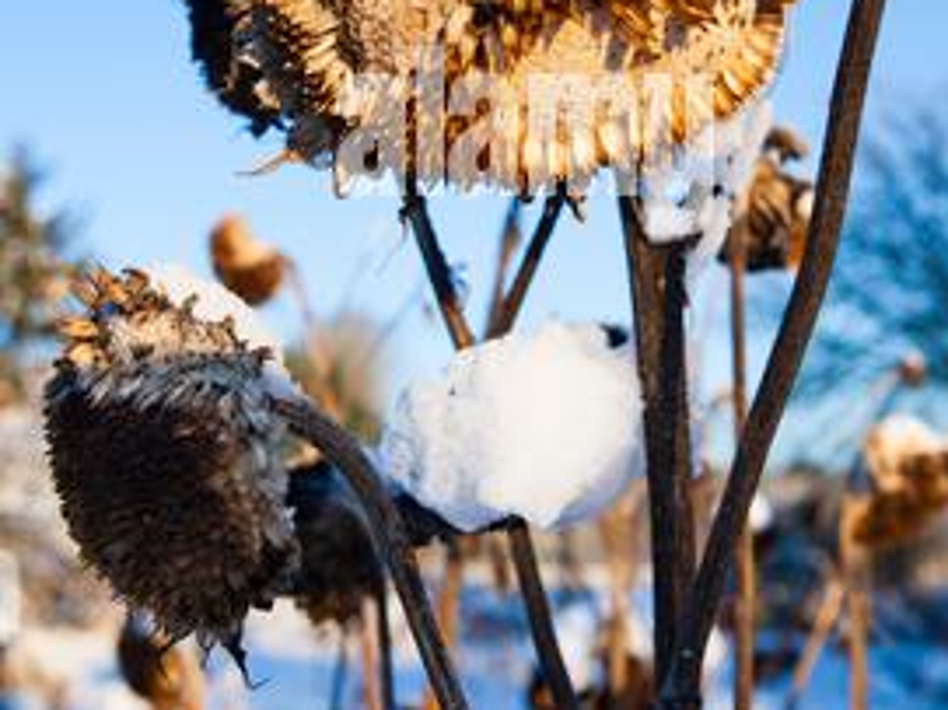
How long would a straight line from the thick woody stem seen at x=669, y=557 to the small dried sunflower head seen at x=173, y=452 be? [millimeters]
88 millimetres

Distance from camera to the thick woody stem seen at x=669, y=557: does it exceed 700 millimetres? Answer yes or no.
no

For this image, is the small dried sunflower head seen at x=173, y=452 less than 200 millimetres away from the camera? Answer yes or no.
no

How far would I have to move to get from the point at x=180, y=396 to the point at x=453, y=508 in a straight line? [millimeters]
69 millimetres

What's the depth of the point at x=96, y=491 in this frame? [millimeters]
499 millimetres

Estimate the camera's range to the point at x=180, y=396. [millimeters]
493 millimetres

